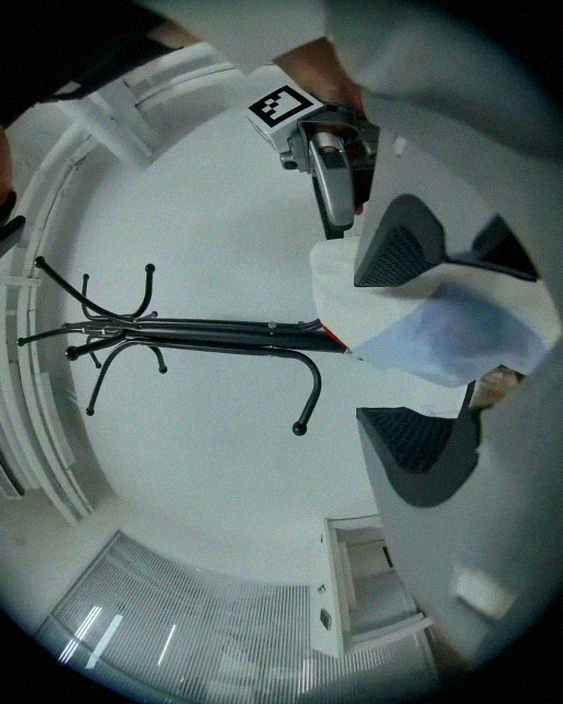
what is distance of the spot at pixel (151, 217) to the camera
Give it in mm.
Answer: 594
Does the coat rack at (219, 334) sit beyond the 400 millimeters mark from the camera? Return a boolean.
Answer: False
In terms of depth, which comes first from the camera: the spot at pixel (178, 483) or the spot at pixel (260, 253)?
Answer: spot at pixel (260, 253)
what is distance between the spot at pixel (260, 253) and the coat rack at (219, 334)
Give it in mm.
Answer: 487
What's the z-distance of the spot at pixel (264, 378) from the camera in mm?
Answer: 640
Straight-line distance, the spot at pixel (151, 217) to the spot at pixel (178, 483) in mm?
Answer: 1528
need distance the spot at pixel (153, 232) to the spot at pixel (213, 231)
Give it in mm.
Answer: 360
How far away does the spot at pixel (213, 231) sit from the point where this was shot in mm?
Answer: 587
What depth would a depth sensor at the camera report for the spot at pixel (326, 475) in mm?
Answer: 678
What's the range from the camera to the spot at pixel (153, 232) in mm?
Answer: 603
